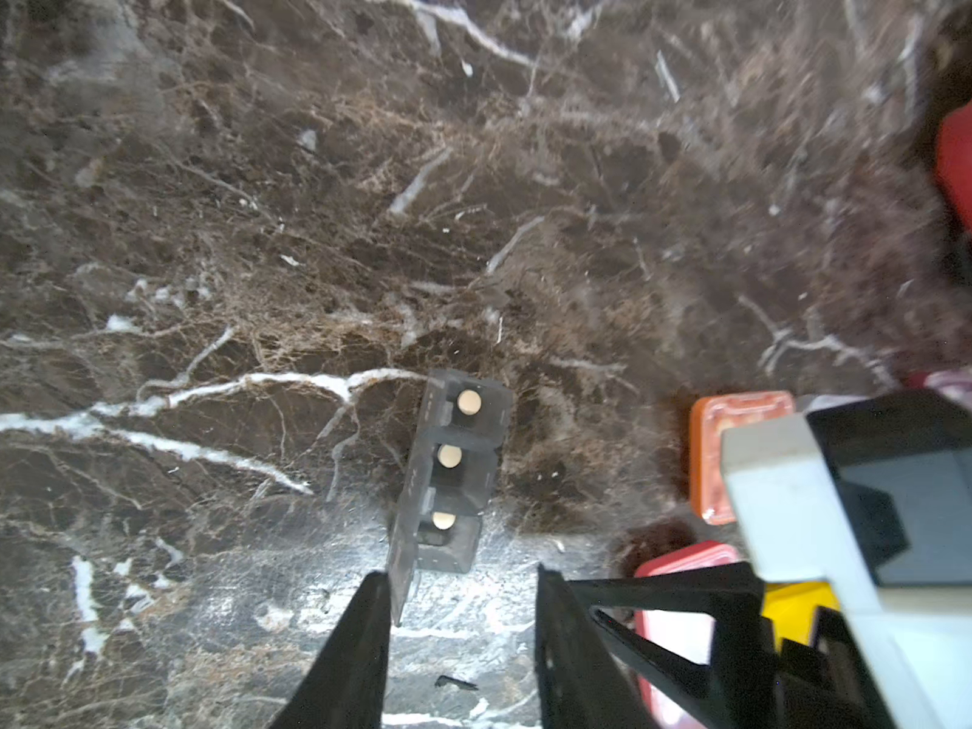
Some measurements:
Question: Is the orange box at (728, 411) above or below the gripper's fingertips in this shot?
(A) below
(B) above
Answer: B

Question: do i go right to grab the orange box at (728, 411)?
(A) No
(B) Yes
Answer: B

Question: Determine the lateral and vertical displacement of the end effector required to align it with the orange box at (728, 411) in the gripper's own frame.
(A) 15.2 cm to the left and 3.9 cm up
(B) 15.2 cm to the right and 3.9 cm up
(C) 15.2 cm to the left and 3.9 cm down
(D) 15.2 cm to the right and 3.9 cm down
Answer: D

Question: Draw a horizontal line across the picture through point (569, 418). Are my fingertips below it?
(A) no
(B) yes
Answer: B

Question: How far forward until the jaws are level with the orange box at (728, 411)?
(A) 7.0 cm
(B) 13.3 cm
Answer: B

